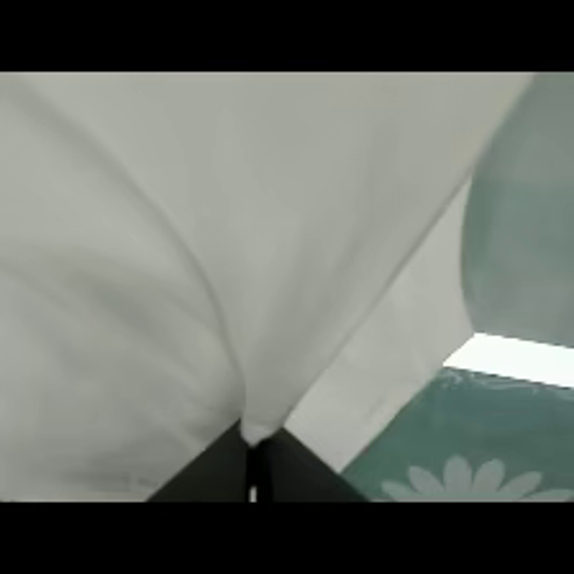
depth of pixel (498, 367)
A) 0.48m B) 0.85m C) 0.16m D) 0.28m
D)

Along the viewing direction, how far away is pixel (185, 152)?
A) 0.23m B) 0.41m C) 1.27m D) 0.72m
A)

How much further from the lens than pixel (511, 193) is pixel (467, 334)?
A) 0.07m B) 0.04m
B)

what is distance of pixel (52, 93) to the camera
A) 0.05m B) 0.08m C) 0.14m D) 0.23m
D)

